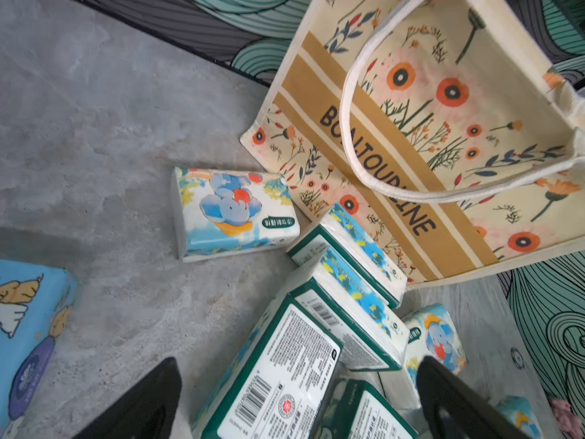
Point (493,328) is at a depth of 531 mm.
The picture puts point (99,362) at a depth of 222 mm.
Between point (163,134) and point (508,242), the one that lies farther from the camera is point (163,134).
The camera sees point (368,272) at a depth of 302 mm.
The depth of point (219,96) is 422 mm.
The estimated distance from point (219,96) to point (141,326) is 343 mm.
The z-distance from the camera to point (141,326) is 247 mm.
